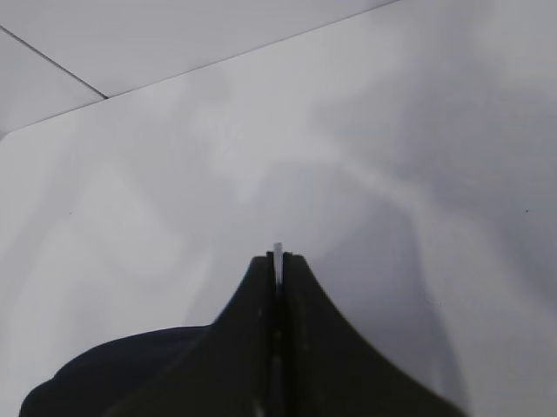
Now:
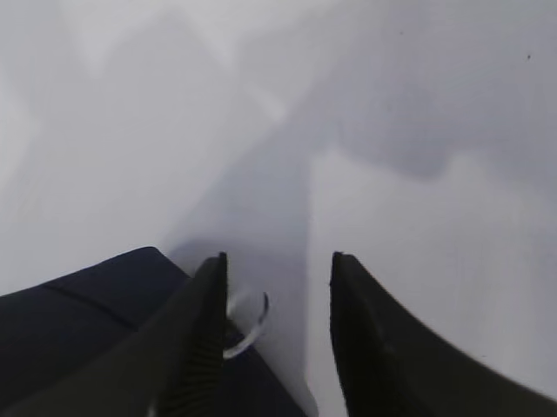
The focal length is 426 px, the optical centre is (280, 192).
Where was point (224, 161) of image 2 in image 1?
hidden
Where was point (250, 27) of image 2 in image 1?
[314, 179]
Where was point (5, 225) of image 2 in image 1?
[113, 325]
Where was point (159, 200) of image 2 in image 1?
hidden
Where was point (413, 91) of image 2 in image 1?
[437, 229]
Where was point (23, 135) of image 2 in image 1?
[134, 253]
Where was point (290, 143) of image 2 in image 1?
[346, 264]
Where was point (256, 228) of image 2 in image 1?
hidden
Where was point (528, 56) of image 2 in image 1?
[517, 208]
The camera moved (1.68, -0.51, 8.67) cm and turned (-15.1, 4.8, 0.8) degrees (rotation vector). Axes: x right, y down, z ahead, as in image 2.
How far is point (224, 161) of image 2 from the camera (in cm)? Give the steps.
In image 1: hidden, so can't triangulate
Depth by eye: about 25.5 cm
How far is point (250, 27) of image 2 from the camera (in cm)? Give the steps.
In image 1: (314, 179)
Lens distortion: small
With the camera's turn undone = (314, 179) rotated by (15.1, -4.8, -0.8) degrees = (278, 63)
Disparity in y = 63 - 27 = 36 px
Pixels from centre = 63 - 192 = -129 px
Depth = (focal length * move down - pixels from centre * move ahead) / disparity = (426 * (-0.51) - (-129) * 8.67) / 36 = (-217.26 - (-1118.43)) / 36 = 901.17 / 36 = 25.0 cm
